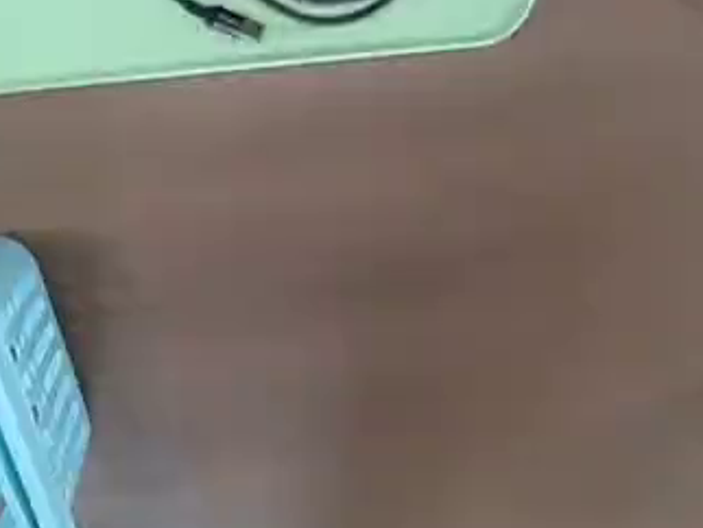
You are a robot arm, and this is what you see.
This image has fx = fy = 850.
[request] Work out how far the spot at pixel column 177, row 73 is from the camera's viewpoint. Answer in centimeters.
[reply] The range from the camera to the spot at pixel column 177, row 73 is 51.6 centimeters.
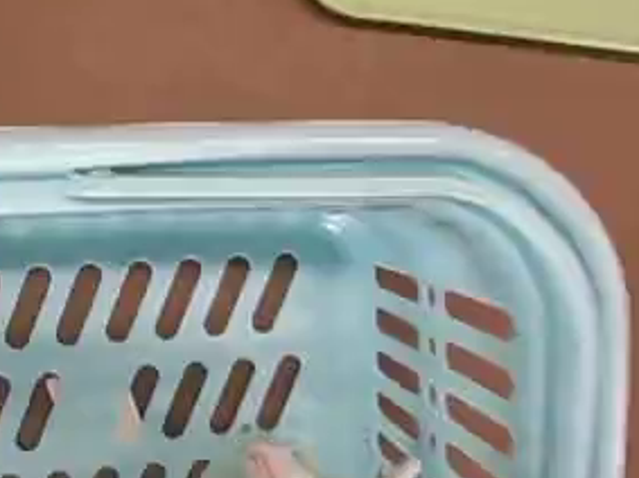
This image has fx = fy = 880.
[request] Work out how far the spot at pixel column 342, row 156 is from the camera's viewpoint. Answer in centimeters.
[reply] The range from the camera to the spot at pixel column 342, row 156 is 22.1 centimeters.
